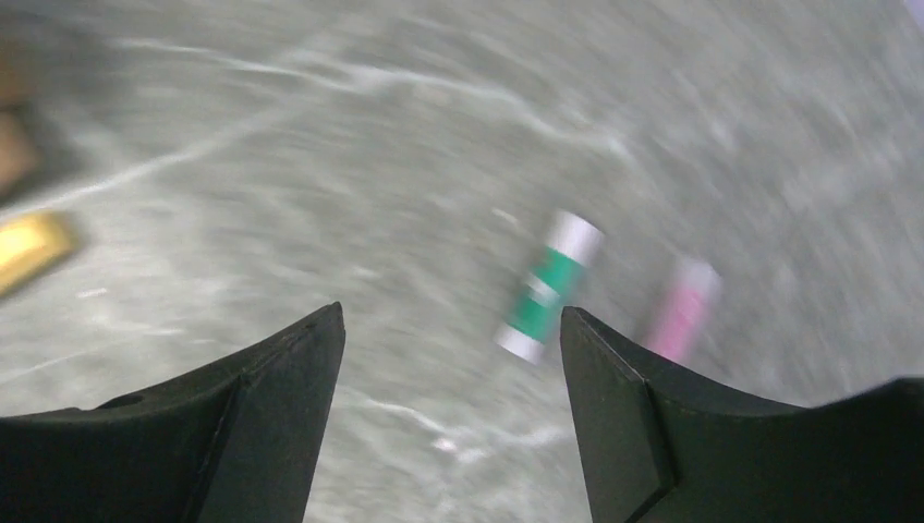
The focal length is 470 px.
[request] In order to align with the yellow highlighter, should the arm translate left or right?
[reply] left
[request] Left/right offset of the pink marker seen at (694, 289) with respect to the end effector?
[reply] right: 140 mm
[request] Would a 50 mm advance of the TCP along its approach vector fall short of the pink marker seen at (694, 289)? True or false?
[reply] true
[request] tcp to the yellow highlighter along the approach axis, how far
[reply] about 69 mm
